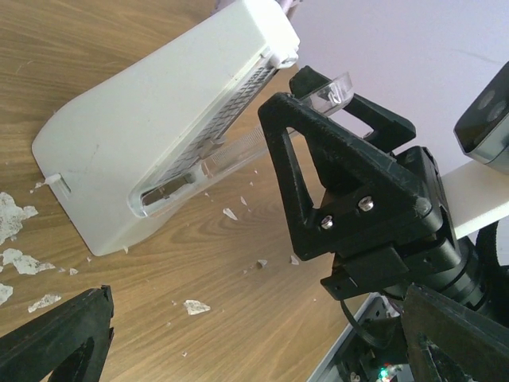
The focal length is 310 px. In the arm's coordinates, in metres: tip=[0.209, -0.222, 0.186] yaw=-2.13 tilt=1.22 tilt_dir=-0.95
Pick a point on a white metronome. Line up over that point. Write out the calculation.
White metronome: at (128, 146)
Where the gripper would land: (57, 360)
Offset right in the picture: about -0.024 m, after correcting for the viewing angle (in raw pixels, the point is right of the landing spot)
Offset up in the picture: about 0.108 m
Picture right, in the arm's axes = (cos(yaw), sin(yaw)) = (cos(-2.13), sin(-2.13)) = (-0.531, -0.848)
Picture up, in the arm's axes = (-sin(yaw), cos(yaw)) = (0.848, -0.531)
Move = offset right * picture right + offset up * picture up = -0.024 * (-0.531, -0.848) + 0.108 * (0.848, -0.531) = (0.104, -0.037) m
New position = tip + move = (0.209, -0.222) + (0.104, -0.037) = (0.313, -0.259) m
Distance to move = sqrt(0.104^2 + (-0.037)^2) = 0.110 m
Already lined up (within 0.02 m)? 0.110 >= 0.02, so no
